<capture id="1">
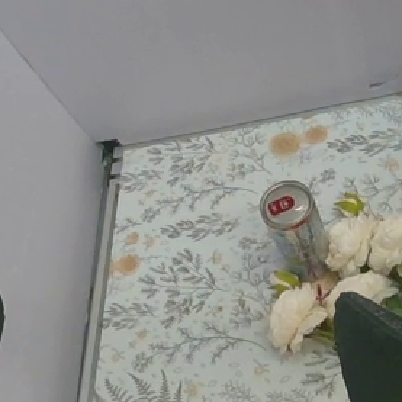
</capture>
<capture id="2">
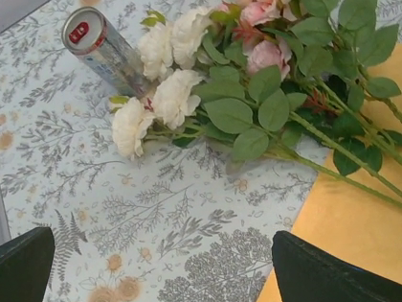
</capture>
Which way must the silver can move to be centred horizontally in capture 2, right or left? right
